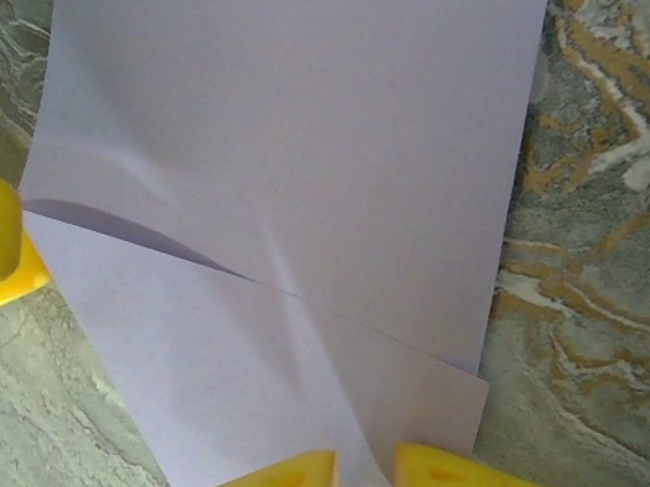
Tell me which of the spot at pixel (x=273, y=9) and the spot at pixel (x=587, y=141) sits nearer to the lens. spot at pixel (x=587, y=141)
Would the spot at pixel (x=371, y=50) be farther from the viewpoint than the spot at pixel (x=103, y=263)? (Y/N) N
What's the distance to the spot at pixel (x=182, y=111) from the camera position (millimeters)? 107
